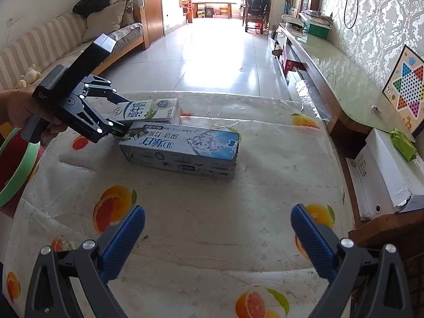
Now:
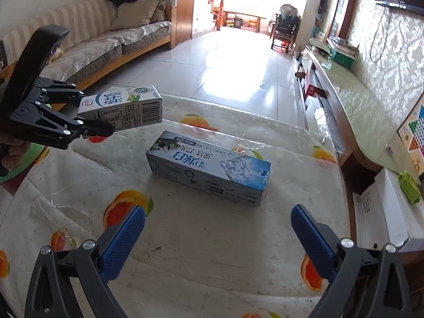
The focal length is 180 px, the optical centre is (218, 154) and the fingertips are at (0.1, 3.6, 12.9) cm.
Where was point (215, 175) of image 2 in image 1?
[182, 153]
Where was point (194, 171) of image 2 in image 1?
[163, 153]
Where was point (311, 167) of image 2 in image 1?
[292, 135]
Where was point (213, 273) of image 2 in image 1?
[202, 254]
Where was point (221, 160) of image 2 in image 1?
[187, 137]
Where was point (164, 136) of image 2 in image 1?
[134, 126]
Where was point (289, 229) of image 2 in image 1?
[276, 201]
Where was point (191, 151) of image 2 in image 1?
[159, 134]
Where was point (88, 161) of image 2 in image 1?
[74, 167]
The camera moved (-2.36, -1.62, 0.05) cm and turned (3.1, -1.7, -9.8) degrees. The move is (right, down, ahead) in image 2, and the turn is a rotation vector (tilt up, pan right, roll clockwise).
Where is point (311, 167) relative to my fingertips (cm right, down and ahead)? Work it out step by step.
Match in image 1: (292, 135)
Lens distortion: too large to triangulate
Estimated depth ≈ 26.4 cm
Right of the camera ≈ 15.1 cm
Down from the camera ≈ 2.1 cm
From the fingertips = (right, down, depth) - fingertips = (15.1, 2.1, 26.4) - (0.1, 3.6, 12.9) = (15.0, -1.5, 13.5) cm
Between the fingers? no
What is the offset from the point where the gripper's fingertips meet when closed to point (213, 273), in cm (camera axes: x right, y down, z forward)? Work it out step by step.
Match in image 1: (202, 254)
Lens distortion: too large to triangulate
Estimated depth ≈ 15.5 cm
Right of the camera ≈ -0.5 cm
Down from the camera ≈ 12.1 cm
From the fingertips = (right, down, depth) - fingertips = (-0.5, 12.1, 15.5) - (0.1, 3.6, 12.9) = (-0.6, 8.5, 2.6) cm
Between the fingers? no
